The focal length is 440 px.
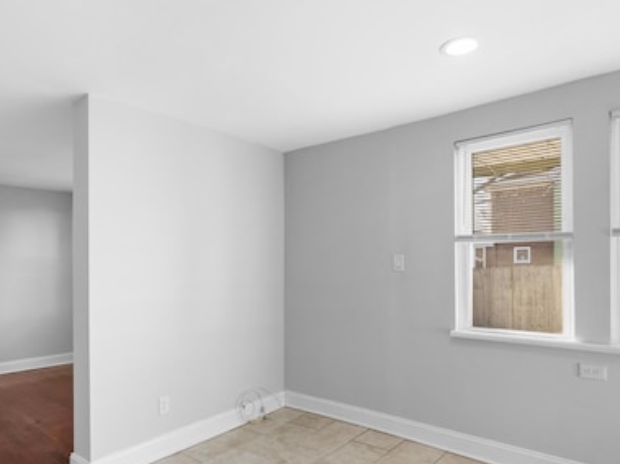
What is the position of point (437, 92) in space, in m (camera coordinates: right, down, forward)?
(0.82, -0.90, 2.99)

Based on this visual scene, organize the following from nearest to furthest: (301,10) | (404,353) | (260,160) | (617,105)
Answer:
(301,10), (617,105), (404,353), (260,160)

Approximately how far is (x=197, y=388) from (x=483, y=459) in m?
2.15

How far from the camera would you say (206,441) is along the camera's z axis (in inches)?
130

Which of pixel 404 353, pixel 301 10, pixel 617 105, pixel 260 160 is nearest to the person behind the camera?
pixel 301 10

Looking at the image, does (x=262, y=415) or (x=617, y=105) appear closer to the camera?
(x=617, y=105)

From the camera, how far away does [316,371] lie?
157 inches

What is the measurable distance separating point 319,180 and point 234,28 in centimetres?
208

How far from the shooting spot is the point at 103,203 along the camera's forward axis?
2.81 meters

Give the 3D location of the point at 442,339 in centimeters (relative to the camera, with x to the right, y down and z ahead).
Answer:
(98, 81, 332)

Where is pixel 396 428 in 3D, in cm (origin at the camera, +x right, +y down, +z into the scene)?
(68, 158, 347)

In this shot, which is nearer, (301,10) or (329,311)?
(301,10)

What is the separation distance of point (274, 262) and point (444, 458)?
7.06ft

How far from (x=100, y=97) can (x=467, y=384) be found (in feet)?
10.5

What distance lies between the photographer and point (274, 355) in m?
4.13

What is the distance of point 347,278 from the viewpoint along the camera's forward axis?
385 centimetres

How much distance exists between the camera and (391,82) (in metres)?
2.83

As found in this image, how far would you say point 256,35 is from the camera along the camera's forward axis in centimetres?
220

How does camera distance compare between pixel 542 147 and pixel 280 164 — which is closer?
pixel 542 147

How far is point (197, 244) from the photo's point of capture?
3.44 meters

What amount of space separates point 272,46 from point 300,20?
0.28m

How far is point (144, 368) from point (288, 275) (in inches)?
66.2

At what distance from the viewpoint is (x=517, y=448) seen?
2942 mm
